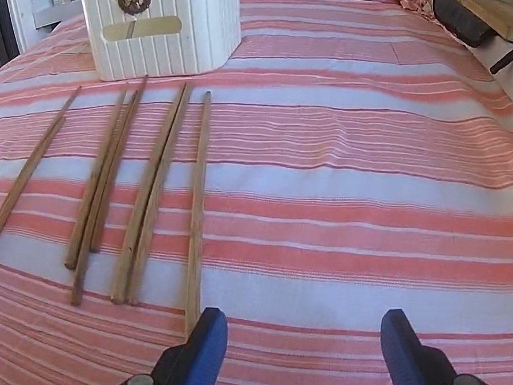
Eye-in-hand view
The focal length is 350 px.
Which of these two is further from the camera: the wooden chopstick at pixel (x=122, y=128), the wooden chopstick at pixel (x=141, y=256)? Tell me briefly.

The wooden chopstick at pixel (x=122, y=128) is more distant.

